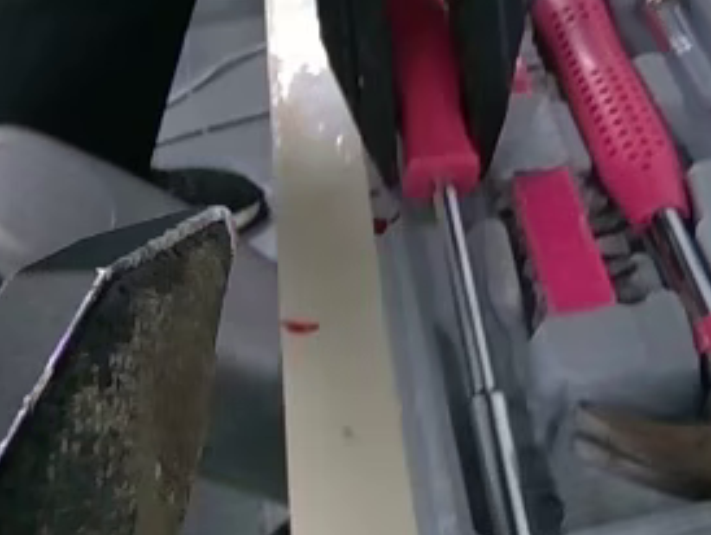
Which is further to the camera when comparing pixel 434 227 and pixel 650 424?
pixel 434 227

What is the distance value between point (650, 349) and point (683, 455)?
0.092ft

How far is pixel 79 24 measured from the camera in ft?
2.897

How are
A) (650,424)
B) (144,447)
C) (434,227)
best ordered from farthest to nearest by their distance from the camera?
(434,227), (650,424), (144,447)

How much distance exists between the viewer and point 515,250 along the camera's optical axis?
0.256m

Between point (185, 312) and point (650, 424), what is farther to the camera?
point (650, 424)

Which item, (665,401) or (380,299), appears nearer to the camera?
(665,401)

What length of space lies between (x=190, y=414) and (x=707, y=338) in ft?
0.536

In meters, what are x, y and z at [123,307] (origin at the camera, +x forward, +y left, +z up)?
(0.078, 0.017, -0.003)

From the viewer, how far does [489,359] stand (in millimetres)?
237

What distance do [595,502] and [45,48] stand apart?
784mm

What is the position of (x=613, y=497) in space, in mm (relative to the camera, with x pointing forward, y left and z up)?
(213, -54, -48)

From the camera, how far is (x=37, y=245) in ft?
1.260

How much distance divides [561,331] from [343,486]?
61 millimetres

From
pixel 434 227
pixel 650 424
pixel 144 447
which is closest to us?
pixel 144 447

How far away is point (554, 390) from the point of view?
0.750ft

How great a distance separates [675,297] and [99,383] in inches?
7.35

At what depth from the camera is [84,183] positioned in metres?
0.418

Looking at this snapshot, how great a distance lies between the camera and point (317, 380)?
0.840 ft

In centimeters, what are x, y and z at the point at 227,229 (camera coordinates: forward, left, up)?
(10.5, 1.3, 0.4)

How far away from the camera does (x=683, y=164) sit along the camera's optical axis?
0.880 ft

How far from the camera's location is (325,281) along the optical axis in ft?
0.906

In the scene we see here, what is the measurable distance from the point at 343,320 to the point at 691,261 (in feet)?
0.293
